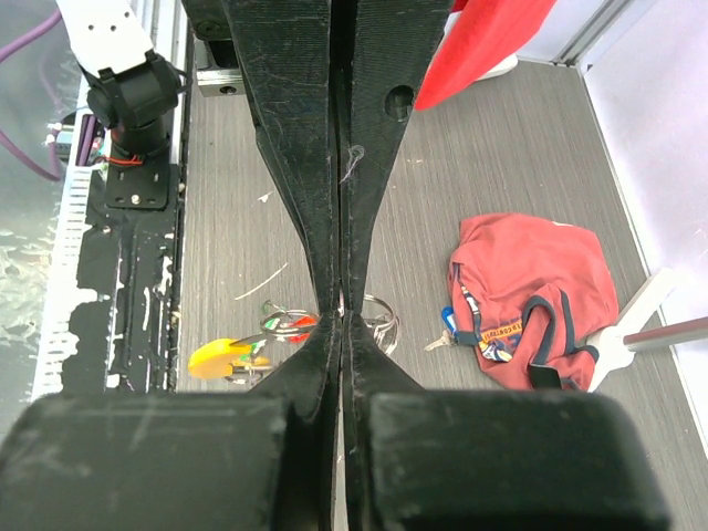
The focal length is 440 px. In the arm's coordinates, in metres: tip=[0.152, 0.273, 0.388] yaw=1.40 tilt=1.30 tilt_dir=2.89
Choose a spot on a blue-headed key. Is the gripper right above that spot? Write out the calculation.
Blue-headed key: pixel (448, 322)
Spot straight below the gripper: (255, 416)
Gap right in the image ~ 0.238 m
Gap up in the image ~ 0.122 m
Image right, in the arm's axes = (cos(yaw), sin(yaw)) = (cos(1.40), sin(1.40)) = (0.170, 0.985)
Image up, in the arm's axes = (-sin(yaw), cos(yaw)) = (-0.985, 0.170)
Move = gap right * image right + gap up * image up = 0.238 * (0.170, 0.985) + 0.122 * (-0.985, 0.170) = (-0.080, 0.255) m
Goal = tip + move = (0.152, 0.273) + (-0.080, 0.255) = (0.072, 0.528) m
Distance to move = sqrt((-0.080)**2 + 0.255**2) = 0.267 m
Lined up (within 0.02 m)? 0.267 >= 0.02, so no
